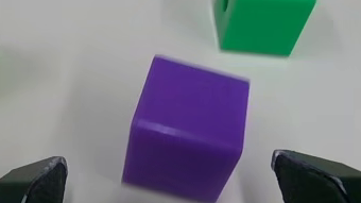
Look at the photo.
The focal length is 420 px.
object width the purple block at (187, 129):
3.0 cm
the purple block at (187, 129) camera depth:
11.1 cm
